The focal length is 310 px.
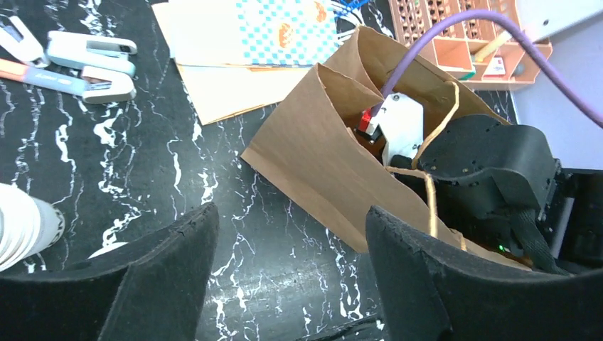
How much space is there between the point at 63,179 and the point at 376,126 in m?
0.413

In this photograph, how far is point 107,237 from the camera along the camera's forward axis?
41.8cm

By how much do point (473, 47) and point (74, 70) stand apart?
0.695m

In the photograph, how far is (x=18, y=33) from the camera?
40.0cm

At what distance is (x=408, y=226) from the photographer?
4.18 inches

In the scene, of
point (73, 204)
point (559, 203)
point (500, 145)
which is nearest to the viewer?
point (500, 145)

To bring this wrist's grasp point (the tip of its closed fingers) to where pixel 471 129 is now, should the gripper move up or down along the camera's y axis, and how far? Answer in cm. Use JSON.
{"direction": "up", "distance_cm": 4.8}

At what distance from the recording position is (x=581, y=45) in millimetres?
623

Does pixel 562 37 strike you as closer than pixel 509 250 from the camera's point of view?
No

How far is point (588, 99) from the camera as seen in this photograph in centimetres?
62.4

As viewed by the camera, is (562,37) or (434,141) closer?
(434,141)

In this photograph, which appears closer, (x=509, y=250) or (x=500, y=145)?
(x=500, y=145)

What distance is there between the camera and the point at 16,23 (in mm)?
399

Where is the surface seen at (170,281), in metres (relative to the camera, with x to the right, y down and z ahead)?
(-0.037, 0.032, 0.090)

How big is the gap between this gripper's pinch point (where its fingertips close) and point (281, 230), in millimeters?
356

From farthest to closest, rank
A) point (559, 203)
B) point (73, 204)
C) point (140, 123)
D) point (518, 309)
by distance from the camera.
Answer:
1. point (140, 123)
2. point (73, 204)
3. point (559, 203)
4. point (518, 309)

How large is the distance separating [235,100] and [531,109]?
697mm

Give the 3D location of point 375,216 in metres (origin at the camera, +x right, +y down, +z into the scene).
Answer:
(0.033, 0.018, 0.128)

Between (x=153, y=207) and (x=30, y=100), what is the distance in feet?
0.712

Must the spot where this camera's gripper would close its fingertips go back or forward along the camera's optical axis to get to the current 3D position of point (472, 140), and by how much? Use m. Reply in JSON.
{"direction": "forward", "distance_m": 0.057}

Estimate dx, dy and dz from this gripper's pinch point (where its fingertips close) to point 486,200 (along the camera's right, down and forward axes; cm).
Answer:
(13.2, 0.1, 5.8)

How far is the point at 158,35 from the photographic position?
480mm

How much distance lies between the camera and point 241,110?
0.501 meters

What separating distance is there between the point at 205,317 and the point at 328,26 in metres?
0.517

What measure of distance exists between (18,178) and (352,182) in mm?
427

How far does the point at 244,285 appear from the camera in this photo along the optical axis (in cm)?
46.6

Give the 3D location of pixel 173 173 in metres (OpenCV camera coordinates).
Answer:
(-0.183, 0.000, 0.457)
